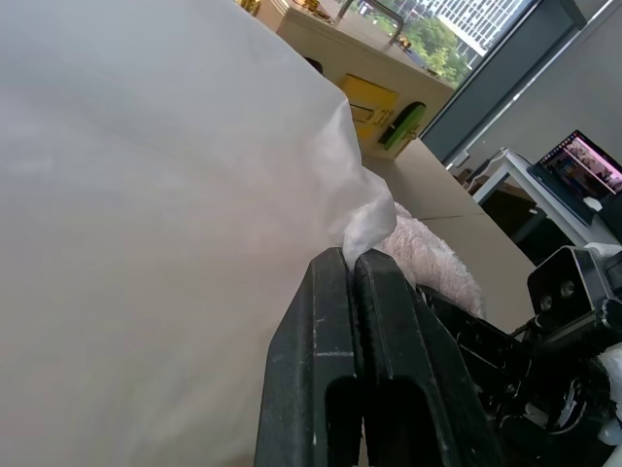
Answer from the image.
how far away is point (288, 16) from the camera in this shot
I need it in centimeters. 31.7 cm
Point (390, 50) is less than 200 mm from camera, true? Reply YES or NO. NO
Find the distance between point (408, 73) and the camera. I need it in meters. 0.437 m
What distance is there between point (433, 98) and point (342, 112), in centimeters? 44.0 cm
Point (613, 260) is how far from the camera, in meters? 0.155 m
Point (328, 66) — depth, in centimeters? 36.5 cm
